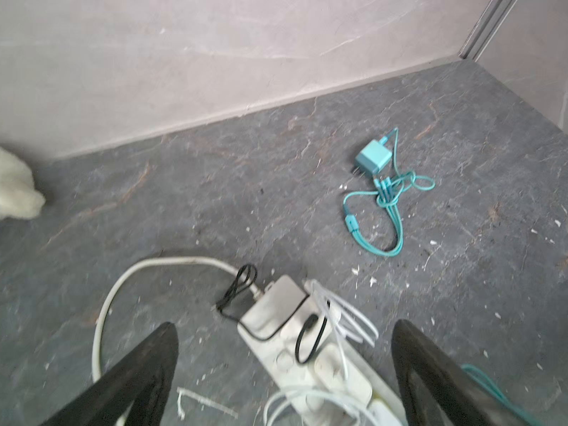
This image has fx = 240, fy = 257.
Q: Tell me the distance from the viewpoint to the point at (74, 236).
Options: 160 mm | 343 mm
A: 343 mm
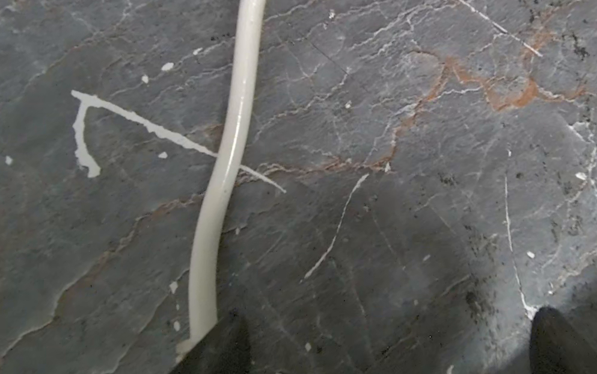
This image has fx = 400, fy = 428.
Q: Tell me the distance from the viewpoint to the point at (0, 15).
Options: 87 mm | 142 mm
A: 142 mm
